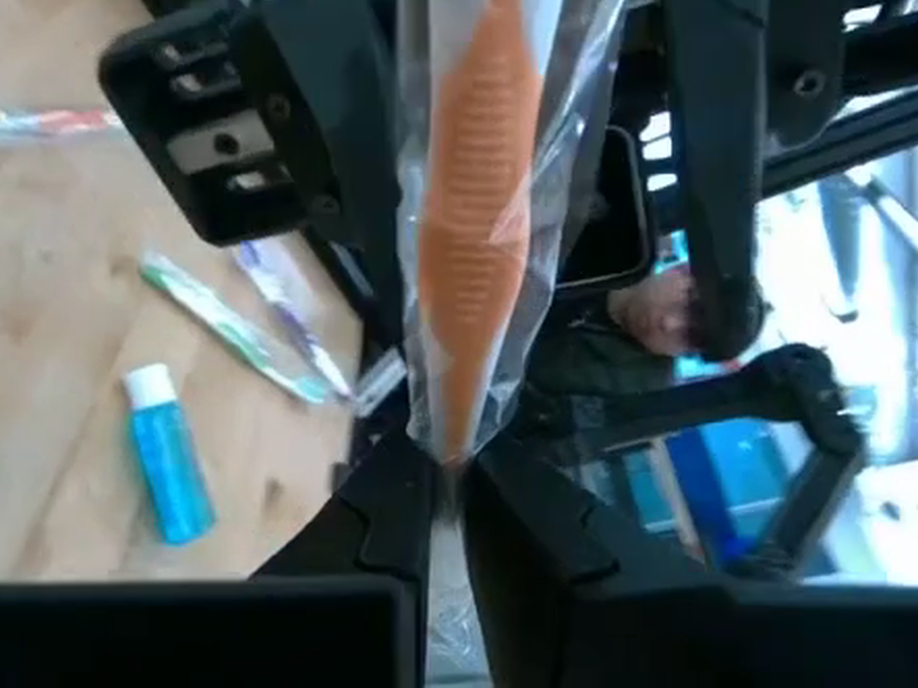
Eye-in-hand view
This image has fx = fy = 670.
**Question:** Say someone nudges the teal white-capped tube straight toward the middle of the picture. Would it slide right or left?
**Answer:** right

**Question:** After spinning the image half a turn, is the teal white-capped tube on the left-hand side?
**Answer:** no

